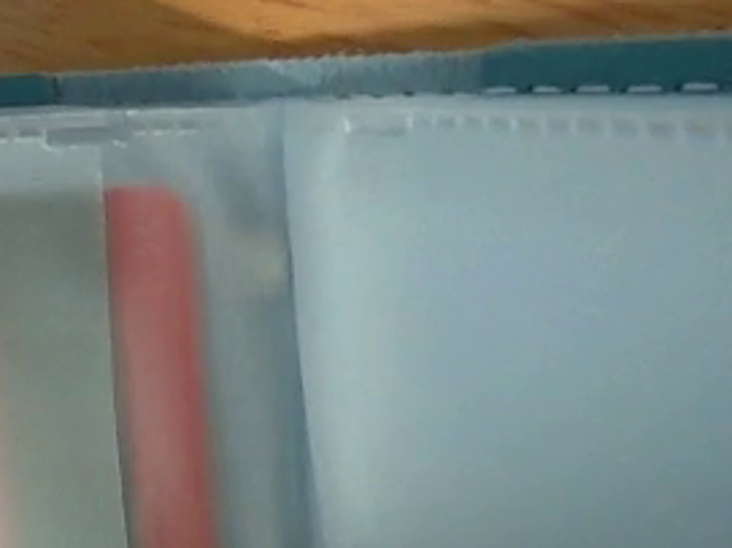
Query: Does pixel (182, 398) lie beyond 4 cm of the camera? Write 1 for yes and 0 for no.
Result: 1
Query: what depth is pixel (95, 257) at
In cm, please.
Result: Approx. 8.5 cm
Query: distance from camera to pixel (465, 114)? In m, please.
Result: Approx. 0.073 m
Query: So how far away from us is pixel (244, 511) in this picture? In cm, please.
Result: Approx. 8.6 cm
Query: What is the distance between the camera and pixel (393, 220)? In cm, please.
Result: Approx. 7.6 cm
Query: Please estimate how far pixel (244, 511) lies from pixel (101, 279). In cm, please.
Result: Approx. 2.2 cm
